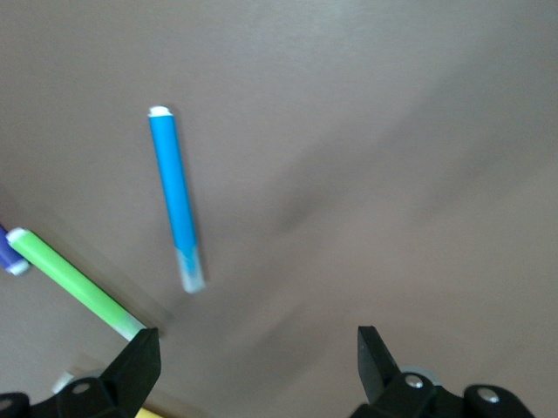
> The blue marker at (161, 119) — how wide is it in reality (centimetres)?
roughly 1.5 cm
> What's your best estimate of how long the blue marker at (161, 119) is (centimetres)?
Around 13.5 cm, longest side.
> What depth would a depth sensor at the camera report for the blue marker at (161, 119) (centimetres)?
The depth is 21.2 cm.
